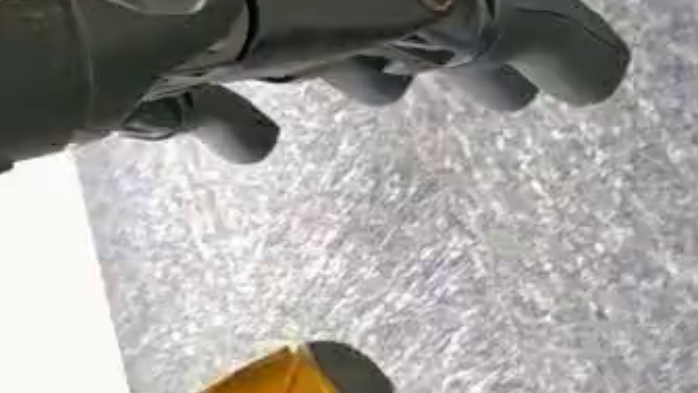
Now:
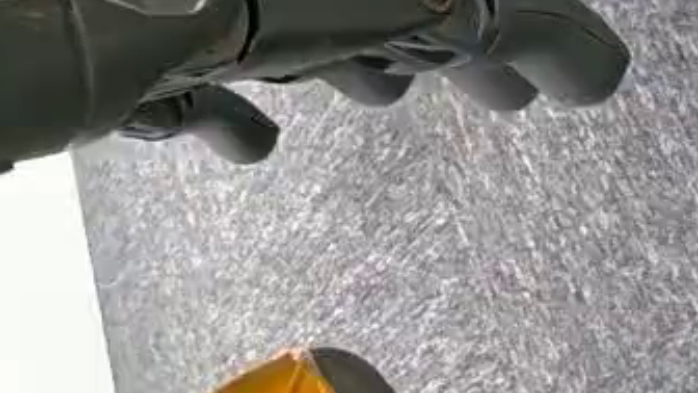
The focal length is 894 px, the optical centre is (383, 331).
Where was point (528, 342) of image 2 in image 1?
[554, 364]
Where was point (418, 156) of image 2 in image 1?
[429, 192]
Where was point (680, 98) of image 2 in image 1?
[683, 108]
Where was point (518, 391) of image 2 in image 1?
out of view
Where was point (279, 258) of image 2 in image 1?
[299, 307]
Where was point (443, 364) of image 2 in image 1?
out of view
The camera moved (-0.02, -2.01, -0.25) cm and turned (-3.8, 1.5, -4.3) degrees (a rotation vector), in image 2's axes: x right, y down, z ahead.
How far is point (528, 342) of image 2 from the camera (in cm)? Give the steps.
In image 1: (554, 364)
Lens distortion: small
Without the rotation = (554, 364) rotated by (3.8, -1.5, 4.3) degrees = (529, 317)
Disparity in y = 317 - 342 = -25 px
Pixels from centre = 317 - 331 = -14 px
Depth = (focal length * move down - pixels from centre * move ahead) / disparity = (894 * (-2.01) - (-14) * (-0.25)) / (-25) = (-1796.94 - 3.5) / (-25) = -1800.44 / (-25) = 72.0 cm
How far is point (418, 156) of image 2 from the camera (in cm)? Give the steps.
In image 1: (429, 192)
Lens distortion: small
Without the rotation = (429, 192) rotated by (3.8, -1.5, 4.3) degrees = (419, 134)
Disparity in y = 134 - 156 = -22 px
Pixels from centre = 134 - 331 = -197 px
Depth = (focal length * move down - pixels from centre * move ahead) / disparity = (894 * (-2.01) - (-197) * (-0.25)) / (-22) = (-1796.94 - 49.25) / (-22) = -1846.19 / (-22) = 83.9 cm
